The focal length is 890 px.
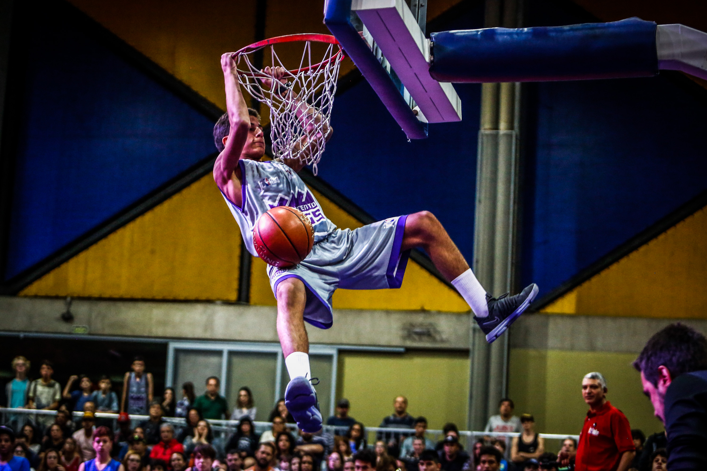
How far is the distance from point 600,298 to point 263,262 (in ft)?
18.8

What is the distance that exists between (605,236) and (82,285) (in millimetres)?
9095

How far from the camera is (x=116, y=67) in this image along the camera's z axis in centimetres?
1620

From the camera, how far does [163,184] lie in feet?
51.9

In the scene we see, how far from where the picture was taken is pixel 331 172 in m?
15.4

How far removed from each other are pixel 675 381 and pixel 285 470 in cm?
773

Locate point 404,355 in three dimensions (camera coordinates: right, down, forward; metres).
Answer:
(0.84, 1.99, 14.83)

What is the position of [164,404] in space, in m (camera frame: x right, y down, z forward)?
(-2.67, 2.40, 12.60)

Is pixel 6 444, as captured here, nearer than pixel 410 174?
Yes

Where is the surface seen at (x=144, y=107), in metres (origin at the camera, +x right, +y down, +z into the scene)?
(-3.77, -2.30, 16.05)

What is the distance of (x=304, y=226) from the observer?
5.57 m

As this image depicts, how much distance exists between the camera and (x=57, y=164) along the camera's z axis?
16.2 meters

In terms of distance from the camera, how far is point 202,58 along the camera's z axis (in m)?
15.9

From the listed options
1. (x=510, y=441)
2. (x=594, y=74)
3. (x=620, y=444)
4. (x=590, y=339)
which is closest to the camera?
(x=594, y=74)

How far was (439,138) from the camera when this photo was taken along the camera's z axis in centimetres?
1523

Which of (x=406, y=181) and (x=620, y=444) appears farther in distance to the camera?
(x=406, y=181)

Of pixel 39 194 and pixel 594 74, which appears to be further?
pixel 39 194

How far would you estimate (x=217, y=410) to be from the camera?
1273 centimetres

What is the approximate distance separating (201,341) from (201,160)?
10.5ft

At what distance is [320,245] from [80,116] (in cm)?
1140

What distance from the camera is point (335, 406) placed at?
14.7 metres

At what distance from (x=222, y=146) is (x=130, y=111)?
10.2 metres

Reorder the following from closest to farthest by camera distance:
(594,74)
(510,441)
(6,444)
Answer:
(594,74), (6,444), (510,441)
